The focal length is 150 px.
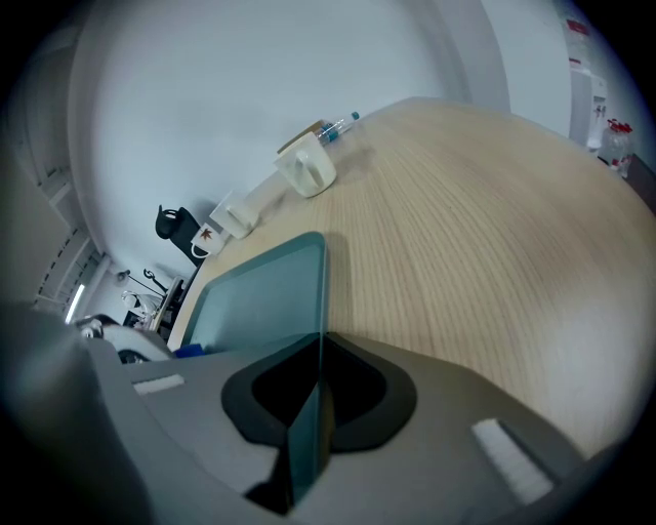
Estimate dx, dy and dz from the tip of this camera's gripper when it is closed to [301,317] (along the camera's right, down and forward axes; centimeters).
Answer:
(-1.8, -0.1, 3.0)

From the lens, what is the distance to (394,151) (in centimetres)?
21.0

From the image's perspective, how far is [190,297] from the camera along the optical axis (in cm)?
38.6

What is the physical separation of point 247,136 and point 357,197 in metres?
0.771

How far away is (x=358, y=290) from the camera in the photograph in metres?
0.119

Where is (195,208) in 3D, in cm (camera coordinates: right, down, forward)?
(-95.7, -37.4, 87.5)

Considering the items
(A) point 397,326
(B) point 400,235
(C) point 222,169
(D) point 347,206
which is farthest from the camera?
(C) point 222,169

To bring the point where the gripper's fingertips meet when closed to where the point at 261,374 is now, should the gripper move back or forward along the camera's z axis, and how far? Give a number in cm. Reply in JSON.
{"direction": "back", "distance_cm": 5.1}

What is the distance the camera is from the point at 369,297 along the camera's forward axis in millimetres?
111

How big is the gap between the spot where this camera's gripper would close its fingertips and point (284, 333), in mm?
49

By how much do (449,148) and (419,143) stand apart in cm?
5.7

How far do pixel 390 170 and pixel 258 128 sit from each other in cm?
73.3

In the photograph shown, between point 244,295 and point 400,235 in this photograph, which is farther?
point 244,295

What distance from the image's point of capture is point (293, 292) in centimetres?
15.2

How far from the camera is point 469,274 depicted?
0.256 feet

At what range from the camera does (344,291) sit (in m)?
0.125

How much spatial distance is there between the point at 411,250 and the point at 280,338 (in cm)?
14.0

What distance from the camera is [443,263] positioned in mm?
92

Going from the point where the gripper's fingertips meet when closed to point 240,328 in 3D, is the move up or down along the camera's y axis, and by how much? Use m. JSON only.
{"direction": "down", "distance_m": 0.029}

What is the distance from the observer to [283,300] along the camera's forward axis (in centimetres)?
15.3

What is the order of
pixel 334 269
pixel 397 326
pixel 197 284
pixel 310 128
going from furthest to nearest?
1. pixel 310 128
2. pixel 197 284
3. pixel 334 269
4. pixel 397 326

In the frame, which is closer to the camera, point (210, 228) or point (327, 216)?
point (327, 216)

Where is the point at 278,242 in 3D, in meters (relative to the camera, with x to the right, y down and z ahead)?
(-0.081, -0.029, 0.240)

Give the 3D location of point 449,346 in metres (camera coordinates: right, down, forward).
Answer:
(0.067, 0.047, 0.066)

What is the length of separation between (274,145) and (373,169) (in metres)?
0.668

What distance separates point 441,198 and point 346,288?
0.396ft
